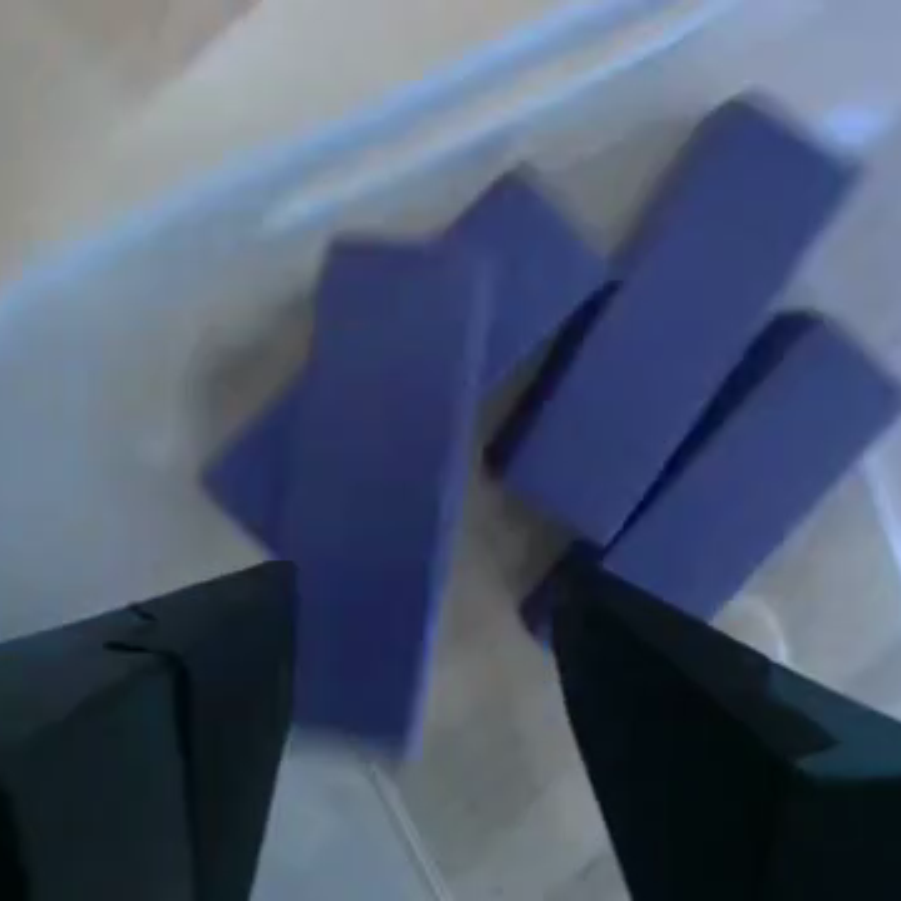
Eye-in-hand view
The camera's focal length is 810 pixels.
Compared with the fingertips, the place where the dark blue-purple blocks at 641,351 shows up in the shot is higher.
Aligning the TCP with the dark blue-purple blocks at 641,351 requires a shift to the right.
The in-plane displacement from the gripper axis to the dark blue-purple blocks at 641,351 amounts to 37 mm to the right and 27 mm up.
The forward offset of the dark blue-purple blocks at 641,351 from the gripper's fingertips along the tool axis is 33 mm.
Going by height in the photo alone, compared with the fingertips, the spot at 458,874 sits lower.
